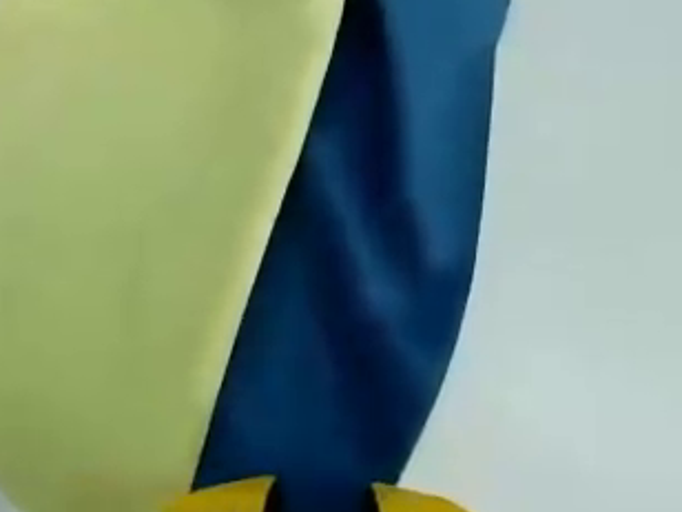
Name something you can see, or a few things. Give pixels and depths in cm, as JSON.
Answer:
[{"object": "blue panel", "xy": [386, 205], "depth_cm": 14.7}]

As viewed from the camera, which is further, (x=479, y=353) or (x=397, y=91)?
(x=397, y=91)

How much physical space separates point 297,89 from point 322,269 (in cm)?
6.6

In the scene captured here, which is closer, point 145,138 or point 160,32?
point 145,138

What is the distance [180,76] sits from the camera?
18.4 centimetres

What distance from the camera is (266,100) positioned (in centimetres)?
16.2

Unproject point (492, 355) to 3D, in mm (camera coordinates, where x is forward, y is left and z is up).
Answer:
(135, -46, -30)

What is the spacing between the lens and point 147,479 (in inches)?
4.55

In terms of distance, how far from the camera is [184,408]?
124 mm

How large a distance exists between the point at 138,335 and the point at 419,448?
0.299 feet

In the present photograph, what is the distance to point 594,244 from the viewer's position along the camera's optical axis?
0.497 feet

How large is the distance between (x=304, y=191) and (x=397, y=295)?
45mm

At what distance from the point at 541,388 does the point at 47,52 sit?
27.1cm

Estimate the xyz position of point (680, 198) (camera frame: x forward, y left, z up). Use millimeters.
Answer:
(161, -146, 26)

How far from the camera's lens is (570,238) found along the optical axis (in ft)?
0.500

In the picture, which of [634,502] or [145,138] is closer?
[634,502]

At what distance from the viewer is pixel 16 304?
13.9cm

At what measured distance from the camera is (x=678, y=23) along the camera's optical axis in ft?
0.728
